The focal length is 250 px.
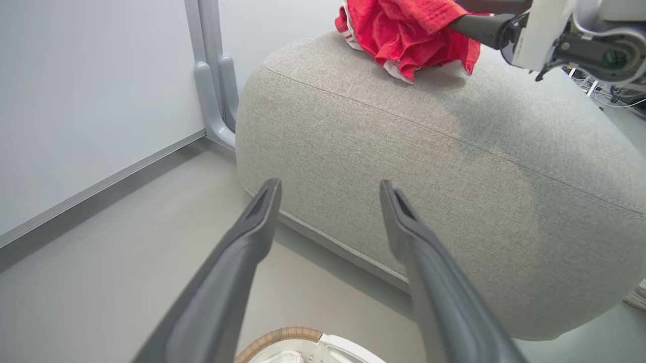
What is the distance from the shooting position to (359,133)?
0.962 feet

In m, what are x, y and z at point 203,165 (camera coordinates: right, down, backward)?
(-0.327, -0.072, -0.655)

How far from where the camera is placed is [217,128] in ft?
2.03

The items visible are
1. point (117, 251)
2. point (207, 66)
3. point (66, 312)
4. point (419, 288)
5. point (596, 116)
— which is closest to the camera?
point (419, 288)

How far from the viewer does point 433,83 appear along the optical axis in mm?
301

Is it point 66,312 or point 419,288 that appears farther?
point 66,312

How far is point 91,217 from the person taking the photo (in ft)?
1.61

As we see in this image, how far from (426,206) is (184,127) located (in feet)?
1.86

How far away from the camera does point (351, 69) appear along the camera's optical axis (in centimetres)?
31.5

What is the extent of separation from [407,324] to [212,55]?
0.71 m

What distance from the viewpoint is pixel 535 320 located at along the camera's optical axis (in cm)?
29.9

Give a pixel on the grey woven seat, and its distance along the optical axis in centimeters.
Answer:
[454, 177], 26.4 centimeters

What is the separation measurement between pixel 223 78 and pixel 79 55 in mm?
286

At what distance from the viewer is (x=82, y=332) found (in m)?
0.35

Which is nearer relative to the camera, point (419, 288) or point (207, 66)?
point (419, 288)

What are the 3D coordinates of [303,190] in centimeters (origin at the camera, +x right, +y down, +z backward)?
(-3.2, -0.3, -36.8)

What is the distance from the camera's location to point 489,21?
222mm

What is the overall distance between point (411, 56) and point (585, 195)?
0.773 feet
